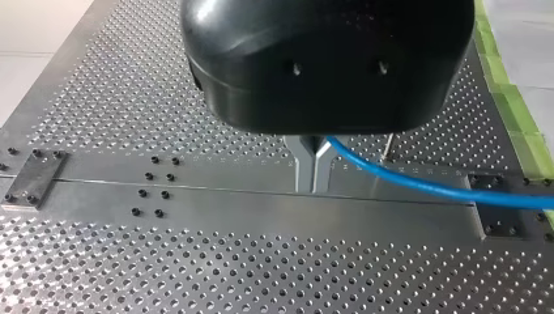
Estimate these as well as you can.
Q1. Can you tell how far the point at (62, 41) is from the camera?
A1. It's roughly 79.7cm from the lens.

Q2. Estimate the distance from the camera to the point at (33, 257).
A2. Depth: 47.8cm.

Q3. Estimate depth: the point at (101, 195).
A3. Roughly 53.6cm.

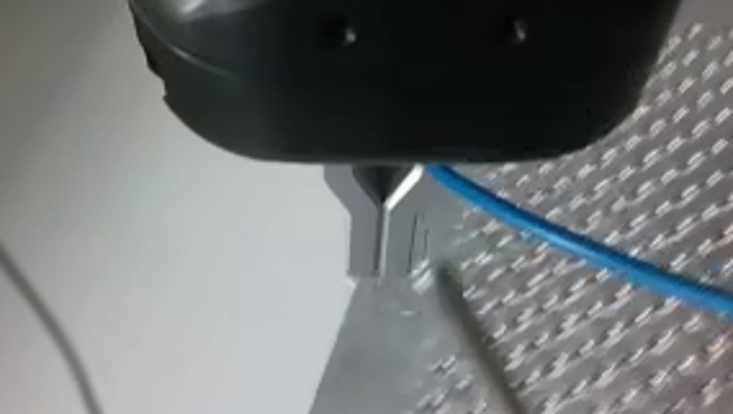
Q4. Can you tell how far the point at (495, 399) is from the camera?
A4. It's roughly 35.5cm from the lens.

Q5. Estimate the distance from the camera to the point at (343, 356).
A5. Depth: 39.6cm.

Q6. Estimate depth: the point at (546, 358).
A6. Roughly 35.9cm.

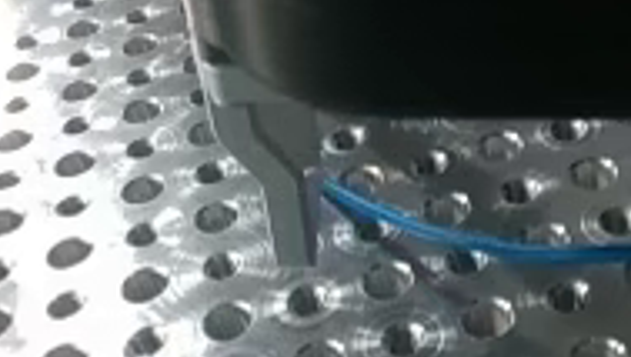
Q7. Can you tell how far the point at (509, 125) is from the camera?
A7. It's roughly 20.0cm from the lens.

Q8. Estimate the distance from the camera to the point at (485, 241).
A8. Depth: 17.2cm.

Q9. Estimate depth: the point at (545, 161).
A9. Roughly 19.1cm.

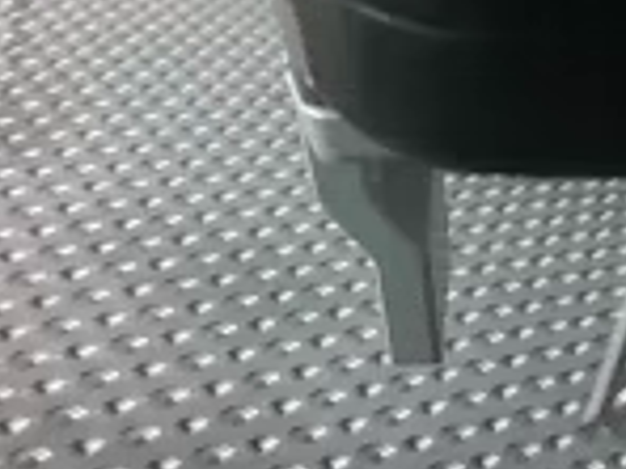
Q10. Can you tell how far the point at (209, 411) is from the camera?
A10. It's roughly 36.8cm from the lens.

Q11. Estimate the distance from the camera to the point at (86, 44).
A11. Depth: 60.8cm.

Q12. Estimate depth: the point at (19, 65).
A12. Roughly 57.0cm.

